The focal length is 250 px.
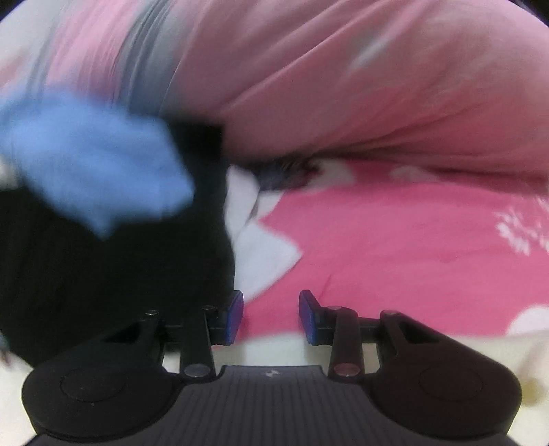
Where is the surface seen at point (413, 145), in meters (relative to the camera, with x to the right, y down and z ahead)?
(0.150, -0.095, 0.233)

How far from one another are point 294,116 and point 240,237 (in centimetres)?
12.6

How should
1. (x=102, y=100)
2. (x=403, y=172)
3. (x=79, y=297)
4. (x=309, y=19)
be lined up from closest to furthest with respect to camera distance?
1. (x=309, y=19)
2. (x=79, y=297)
3. (x=102, y=100)
4. (x=403, y=172)

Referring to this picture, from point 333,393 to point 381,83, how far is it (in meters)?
0.214

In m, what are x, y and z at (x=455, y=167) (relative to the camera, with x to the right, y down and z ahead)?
(0.218, -0.080, 0.242)

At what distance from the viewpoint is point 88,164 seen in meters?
0.172

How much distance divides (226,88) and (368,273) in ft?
0.657

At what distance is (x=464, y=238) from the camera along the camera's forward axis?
198 mm

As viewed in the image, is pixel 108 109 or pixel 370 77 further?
pixel 108 109

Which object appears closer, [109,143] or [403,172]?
[109,143]

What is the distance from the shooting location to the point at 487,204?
219 mm

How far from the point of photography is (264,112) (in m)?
0.217

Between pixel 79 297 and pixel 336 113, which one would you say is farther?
pixel 336 113

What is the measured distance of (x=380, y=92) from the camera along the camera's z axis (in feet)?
0.583

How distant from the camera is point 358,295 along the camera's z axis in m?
0.184

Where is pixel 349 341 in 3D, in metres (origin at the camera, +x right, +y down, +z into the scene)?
(0.024, 0.034, 0.073)

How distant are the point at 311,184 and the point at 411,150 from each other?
0.123 m

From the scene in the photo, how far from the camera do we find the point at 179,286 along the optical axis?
0.194 metres

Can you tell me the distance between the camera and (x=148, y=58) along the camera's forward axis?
17.2 centimetres

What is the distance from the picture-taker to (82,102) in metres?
0.188

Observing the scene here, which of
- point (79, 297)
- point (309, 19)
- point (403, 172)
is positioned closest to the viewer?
point (309, 19)

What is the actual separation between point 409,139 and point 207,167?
212 millimetres

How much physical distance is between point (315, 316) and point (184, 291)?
0.128 meters
